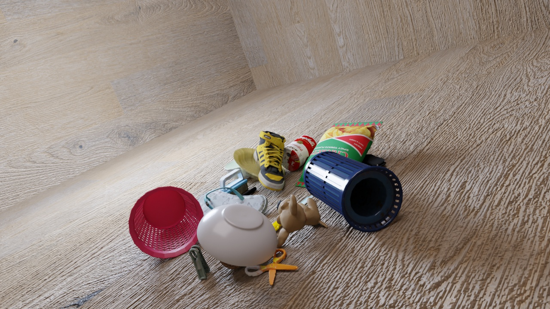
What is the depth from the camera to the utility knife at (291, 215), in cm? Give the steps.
Opposite edges: (291, 194), (291, 232)
Physical size across the view: about 9.6 cm
Apparent size = 232 - 194 = 38 px
Focal length: about 390 px
Distance = focal length * physical size / apparent size = 390 * 9.6 / 38 = 98.5 cm
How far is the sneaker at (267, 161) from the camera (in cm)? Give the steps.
Opposite edges: (269, 131), (269, 189)
Physical size across the view: about 18.3 cm
Apparent size = 189 - 131 = 58 px
Distance = focal length * physical size / apparent size = 390 * 18.3 / 58 = 123.1 cm
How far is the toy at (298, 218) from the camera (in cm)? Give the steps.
Opposite edges: (277, 246), (326, 225)
Physical size across the view: about 12.4 cm
Apparent size = sqrt((326 - 277)^2 + (246 - 225)^2) = 53 px
Distance = focal length * physical size / apparent size = 390 * 12.4 / 53 = 91.2 cm
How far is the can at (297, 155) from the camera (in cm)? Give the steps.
Opposite edges: (308, 135), (285, 169)
Physical size across the view: about 13.9 cm
Apparent size = sqrt((308 - 285)^2 + (169 - 135)^2) = 41 px
Distance = focal length * physical size / apparent size = 390 * 13.9 / 41 = 132.2 cm
